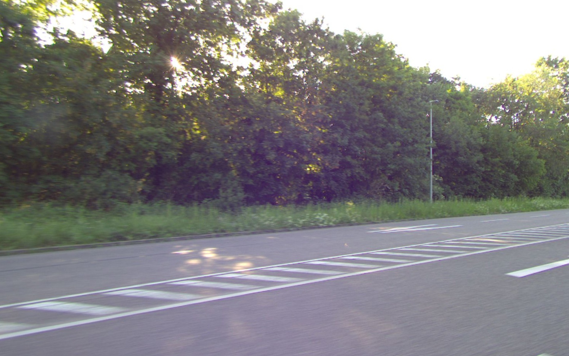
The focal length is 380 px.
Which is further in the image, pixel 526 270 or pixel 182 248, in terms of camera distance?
pixel 182 248

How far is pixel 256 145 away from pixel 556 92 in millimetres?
50871

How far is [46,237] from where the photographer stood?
1082cm

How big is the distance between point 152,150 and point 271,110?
284 inches

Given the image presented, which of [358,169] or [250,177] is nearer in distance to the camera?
[250,177]

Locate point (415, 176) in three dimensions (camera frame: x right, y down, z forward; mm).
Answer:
(11132, -121, 31963)

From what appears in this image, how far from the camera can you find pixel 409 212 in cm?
2136

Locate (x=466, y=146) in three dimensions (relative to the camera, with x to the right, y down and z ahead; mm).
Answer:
(17666, -2956, 36457)

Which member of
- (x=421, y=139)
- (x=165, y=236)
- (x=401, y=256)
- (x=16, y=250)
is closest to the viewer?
(x=401, y=256)

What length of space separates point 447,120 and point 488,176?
6875 mm

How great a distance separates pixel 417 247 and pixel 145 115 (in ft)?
49.9

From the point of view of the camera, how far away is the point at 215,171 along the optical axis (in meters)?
20.6

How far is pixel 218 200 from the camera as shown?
2014 centimetres

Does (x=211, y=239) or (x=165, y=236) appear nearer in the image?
(x=211, y=239)

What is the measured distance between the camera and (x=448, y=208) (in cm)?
2395

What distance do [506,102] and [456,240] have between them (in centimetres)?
4581

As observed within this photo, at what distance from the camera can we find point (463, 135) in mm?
37031

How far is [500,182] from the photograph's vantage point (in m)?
39.2

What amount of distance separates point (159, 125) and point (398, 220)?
43.7 feet

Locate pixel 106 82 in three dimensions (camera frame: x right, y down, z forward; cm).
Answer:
(-798, -413, 1733)

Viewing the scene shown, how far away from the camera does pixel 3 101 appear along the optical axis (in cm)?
1572

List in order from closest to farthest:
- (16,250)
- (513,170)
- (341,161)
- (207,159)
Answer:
(16,250) → (207,159) → (341,161) → (513,170)

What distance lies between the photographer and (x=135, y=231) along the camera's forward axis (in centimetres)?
1234
